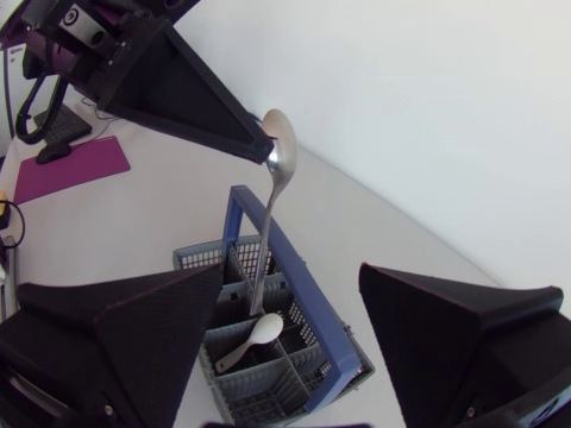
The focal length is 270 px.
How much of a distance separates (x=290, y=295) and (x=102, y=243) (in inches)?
13.96

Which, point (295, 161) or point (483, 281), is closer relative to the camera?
point (295, 161)

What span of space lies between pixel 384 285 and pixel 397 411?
0.351m

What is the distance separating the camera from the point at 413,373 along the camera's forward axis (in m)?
0.063

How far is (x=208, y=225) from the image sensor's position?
0.522 m

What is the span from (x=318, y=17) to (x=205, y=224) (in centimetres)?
73.0

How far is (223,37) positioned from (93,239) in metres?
1.122

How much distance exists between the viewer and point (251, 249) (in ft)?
1.176

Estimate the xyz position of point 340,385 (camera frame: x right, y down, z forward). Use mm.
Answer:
(37, 119, 157)

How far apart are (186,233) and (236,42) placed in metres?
0.966

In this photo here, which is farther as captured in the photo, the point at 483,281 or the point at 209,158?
the point at 209,158

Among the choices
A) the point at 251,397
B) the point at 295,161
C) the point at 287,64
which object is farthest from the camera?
the point at 287,64

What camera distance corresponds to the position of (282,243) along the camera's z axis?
8.19 inches

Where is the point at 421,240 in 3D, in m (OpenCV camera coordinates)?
(0.345, 0.072, 0.626)

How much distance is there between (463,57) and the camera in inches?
18.16

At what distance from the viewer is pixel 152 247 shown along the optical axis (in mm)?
441

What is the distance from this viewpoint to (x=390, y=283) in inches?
3.17

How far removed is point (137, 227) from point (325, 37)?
75.8 centimetres

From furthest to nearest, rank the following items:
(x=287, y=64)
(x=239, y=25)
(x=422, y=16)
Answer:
(x=239, y=25), (x=287, y=64), (x=422, y=16)

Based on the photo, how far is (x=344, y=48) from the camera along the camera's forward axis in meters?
0.686

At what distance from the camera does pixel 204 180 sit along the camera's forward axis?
643 mm

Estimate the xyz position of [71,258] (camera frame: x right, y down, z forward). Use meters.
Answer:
(-0.380, 0.085, 0.366)

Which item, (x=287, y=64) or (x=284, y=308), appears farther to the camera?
(x=287, y=64)
